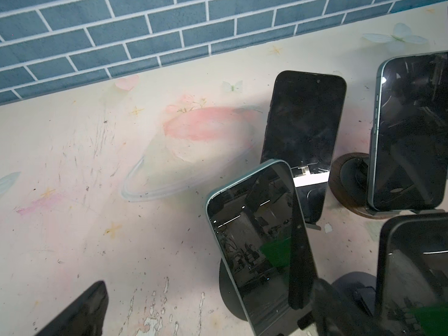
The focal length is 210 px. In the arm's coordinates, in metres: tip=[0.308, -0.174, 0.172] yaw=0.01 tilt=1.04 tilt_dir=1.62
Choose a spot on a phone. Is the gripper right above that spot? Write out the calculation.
Phone: pixel (417, 82)
Spot straight below the gripper: (215, 303)
Gap right in the image ≈ 0.205 m
Gap up in the image ≈ 0.164 m
Image right, in the arm's axes = (cos(yaw), sin(yaw)) = (cos(0.01), sin(0.01)) = (1.000, 0.010)
Image up, in the arm's axes = (-sin(yaw), cos(yaw)) = (-0.010, 1.000)
Move = gap right × image right + gap up × image up = 0.205 × (1.000, 0.010) + 0.164 × (-0.010, 1.000) = (0.203, 0.166) m
Target = tip + move = (0.308, -0.174) + (0.203, 0.166) = (0.511, -0.008) m
Distance to move = √(0.203² + 0.166²) = 0.262 m
Lined up (within 0.02 m)? 0.262 ≥ 0.02, so no
